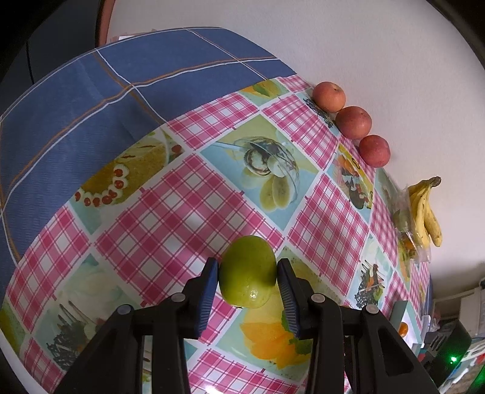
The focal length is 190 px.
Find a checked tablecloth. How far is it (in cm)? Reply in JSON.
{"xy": [169, 224], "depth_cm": 13.8}
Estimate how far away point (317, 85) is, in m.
0.296
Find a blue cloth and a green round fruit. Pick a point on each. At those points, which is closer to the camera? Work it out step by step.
Blue cloth: at (121, 100), depth ≈ 14.7 cm
Green round fruit: at (246, 272), depth ≈ 10.4 cm
Compare the depths: 10.4 < 14.7
Answer: green round fruit
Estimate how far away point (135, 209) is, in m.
0.130
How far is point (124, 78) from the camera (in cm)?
15.6
